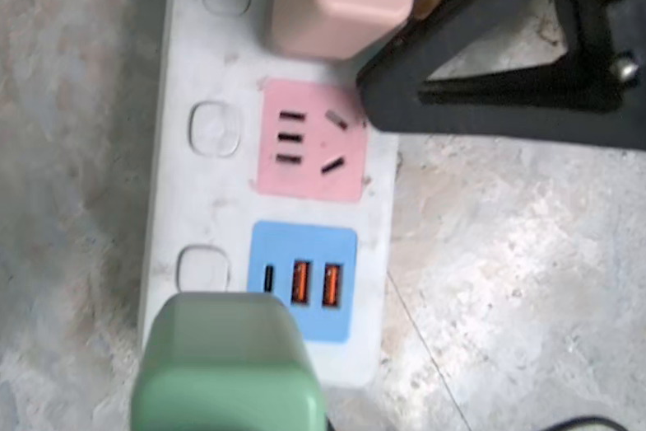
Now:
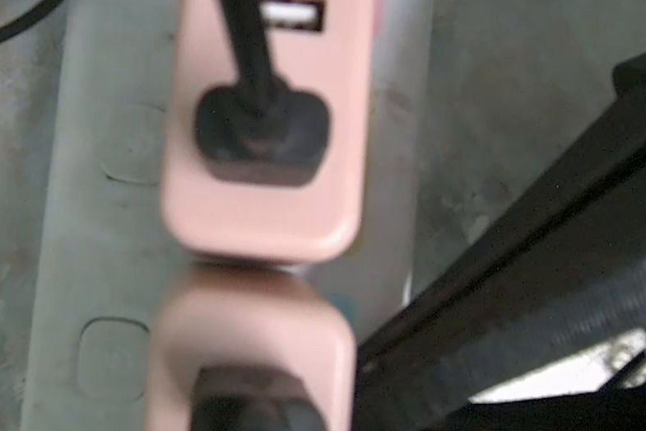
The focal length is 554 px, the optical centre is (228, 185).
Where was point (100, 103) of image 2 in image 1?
out of view
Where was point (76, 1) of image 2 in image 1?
out of view
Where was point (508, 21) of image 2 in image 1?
out of view
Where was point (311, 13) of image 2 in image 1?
out of view
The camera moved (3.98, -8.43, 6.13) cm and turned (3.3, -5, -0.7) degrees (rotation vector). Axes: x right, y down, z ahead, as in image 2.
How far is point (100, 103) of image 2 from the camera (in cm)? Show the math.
In image 1: out of view, so can't triangulate
Depth: about 11.8 cm
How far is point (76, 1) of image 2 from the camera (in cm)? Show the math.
In image 1: out of view, so can't triangulate
Depth: about 11.9 cm
